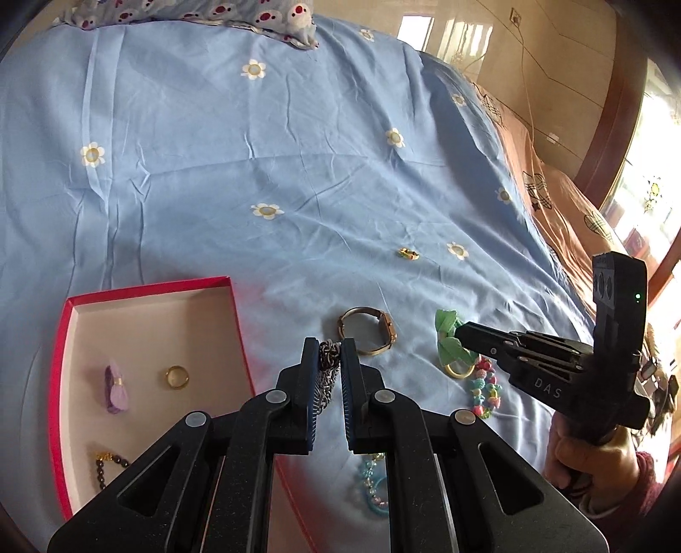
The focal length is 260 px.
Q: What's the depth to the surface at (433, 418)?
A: 2.8 inches
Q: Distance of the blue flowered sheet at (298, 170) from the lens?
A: 17.3 inches
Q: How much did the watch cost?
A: The photo can't show what the watch cost.
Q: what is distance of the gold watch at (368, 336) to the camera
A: 11.2 inches
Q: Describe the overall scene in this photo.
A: A bed covered with a blue sheet with white daisies has a shallow red-edged box and several pieces of jewelry and hair accessories lying on it. A black gripper in the foreground holds a dark metal chain-like item, while a hand at the right holds another black gripper near a green hair accessory. A patterned pillow lies at the far end of the bed, and bright light comes in from the right.
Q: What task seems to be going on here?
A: Putting jewelry and accessories into a box.
